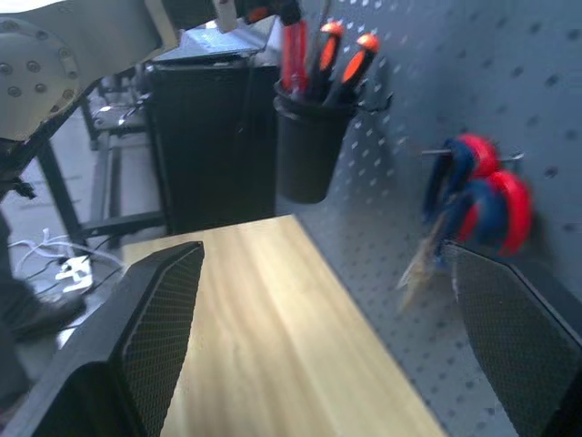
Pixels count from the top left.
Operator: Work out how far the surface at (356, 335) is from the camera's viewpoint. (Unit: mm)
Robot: Approximately 427 mm.
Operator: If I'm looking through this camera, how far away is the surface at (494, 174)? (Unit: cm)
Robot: Approximately 22.0 cm.
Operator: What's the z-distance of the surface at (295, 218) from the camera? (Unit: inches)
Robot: Approximately 24.7 in.
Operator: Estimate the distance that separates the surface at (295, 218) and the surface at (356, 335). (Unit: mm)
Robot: Approximately 254 mm.
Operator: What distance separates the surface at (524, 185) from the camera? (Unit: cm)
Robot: Approximately 22.2 cm.
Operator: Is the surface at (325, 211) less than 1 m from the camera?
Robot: Yes.
